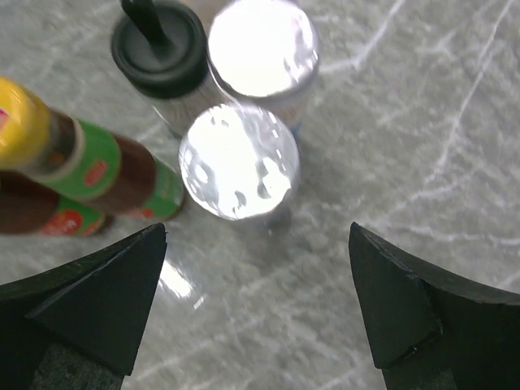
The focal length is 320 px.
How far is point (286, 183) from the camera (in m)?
0.149
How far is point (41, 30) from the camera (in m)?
0.325
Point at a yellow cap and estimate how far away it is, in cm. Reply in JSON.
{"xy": [24, 114], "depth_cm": 11.3}
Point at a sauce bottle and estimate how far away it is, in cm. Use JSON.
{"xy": [96, 166], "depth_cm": 15.6}
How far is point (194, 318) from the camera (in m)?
0.283
